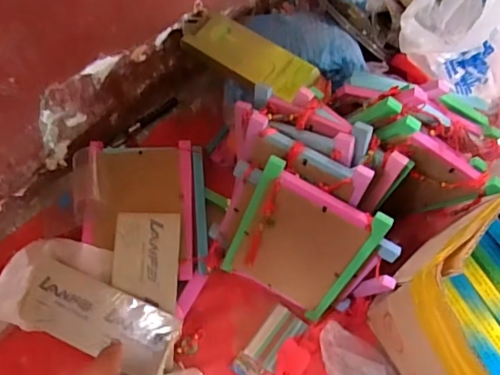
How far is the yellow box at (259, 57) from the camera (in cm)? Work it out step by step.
Edges: (190, 23), (304, 87)
Actual size ~ 19.1 cm
Size in pixels = sqrt((304 - 190)**2 + (87 - 23)**2) = 131 px
Focal length ~ 490 px
Depth = focal length * actual size / size in pixels = 490 * 19.1 / 131 = 71.4 cm
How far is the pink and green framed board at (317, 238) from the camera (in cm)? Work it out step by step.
Edges: (242, 180), (370, 255)
Actual size ~ 18.5 cm
Size in pixels = sqrt((370 - 242)**2 + (255 - 180)**2) = 148 px
Depth = focal length * actual size / size in pixels = 490 * 18.5 / 148 = 61.2 cm
